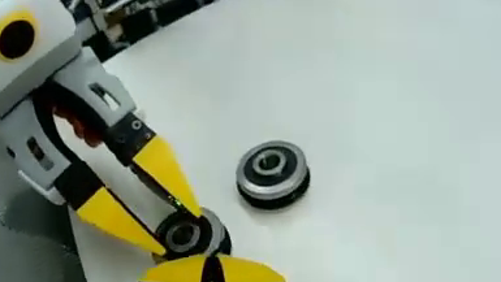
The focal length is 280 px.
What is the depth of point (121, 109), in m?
0.150
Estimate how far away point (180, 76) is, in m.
0.353
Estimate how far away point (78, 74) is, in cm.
15.7
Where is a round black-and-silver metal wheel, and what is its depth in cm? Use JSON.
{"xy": [275, 173], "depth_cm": 14.6}
